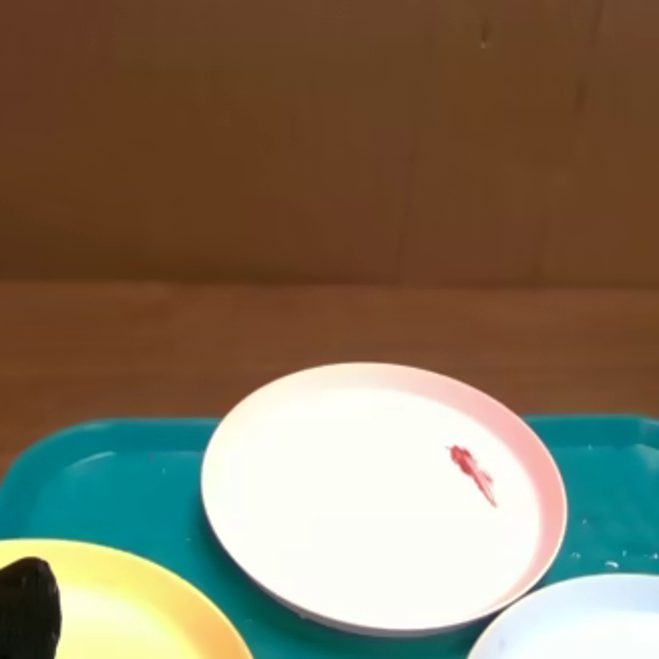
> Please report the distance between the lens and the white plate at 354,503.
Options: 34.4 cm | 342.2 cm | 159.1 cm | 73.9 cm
34.4 cm
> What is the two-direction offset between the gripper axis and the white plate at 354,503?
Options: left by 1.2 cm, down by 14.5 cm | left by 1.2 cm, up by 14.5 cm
left by 1.2 cm, down by 14.5 cm
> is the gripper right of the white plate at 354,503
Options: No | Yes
Yes
